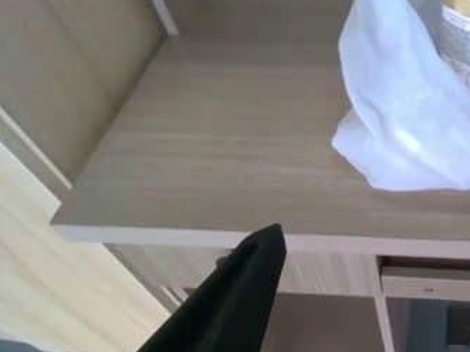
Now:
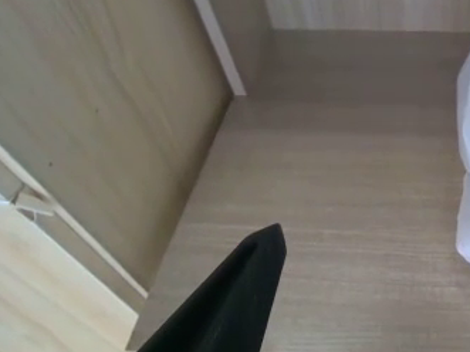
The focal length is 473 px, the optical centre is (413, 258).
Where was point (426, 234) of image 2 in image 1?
[316, 140]
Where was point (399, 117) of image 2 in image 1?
[310, 52]
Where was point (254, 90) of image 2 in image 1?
[188, 32]
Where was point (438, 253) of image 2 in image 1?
[322, 153]
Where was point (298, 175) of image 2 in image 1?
[215, 96]
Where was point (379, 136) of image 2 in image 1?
[290, 67]
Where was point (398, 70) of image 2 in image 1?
[316, 15]
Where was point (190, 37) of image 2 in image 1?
out of view
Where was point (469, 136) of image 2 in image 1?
[344, 50]
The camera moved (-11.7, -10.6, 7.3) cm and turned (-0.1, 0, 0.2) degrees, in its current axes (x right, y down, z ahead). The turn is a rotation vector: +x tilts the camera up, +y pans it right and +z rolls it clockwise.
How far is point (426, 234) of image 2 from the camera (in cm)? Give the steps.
In image 1: (316, 140)
Lens distortion: small
With the camera's turn undone = (316, 140) rotated by (0.1, 0, -0.2) degrees = (316, 139)
Disparity in x = 316 - 426 = -110 px
Pixels from centre = 316 - 413 = -97 px
Depth = (focal length * move right - pixels from centre * move ahead) / disparity = (473 * (-11.7) - (-97) * 7.3) / (-110) = (-5534.1 - (-708.1)) / (-110) = -4826 / (-110) = 43.9 cm
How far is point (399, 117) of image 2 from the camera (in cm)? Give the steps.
In image 1: (310, 52)
Lens distortion: small
With the camera's turn undone = (310, 52) rotated by (0.1, 0, -0.2) degrees = (309, 51)
Disparity in x = 309 - 399 = -90 px
Pixels from centre = 309 - 413 = -104 px
Depth = (focal length * move right - pixels from centre * move ahead) / disparity = (473 * (-11.7) - (-104) * 7.3) / (-90) = (-5534.1 - (-759.2)) / (-90) = -4774.9 / (-90) = 53.1 cm
